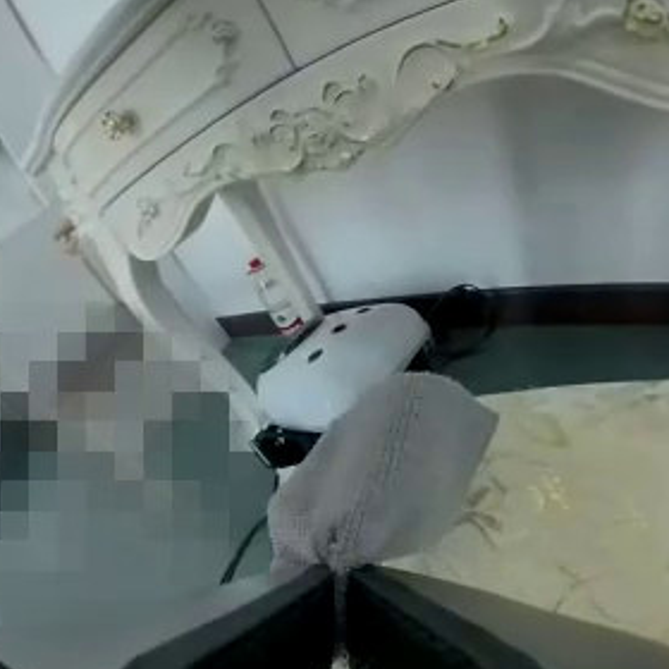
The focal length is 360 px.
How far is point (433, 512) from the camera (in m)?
0.123
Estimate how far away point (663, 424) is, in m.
0.121
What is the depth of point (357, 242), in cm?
85.0
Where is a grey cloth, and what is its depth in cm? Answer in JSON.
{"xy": [381, 488], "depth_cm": 11.6}
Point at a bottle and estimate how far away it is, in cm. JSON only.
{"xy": [275, 297], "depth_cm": 96.2}
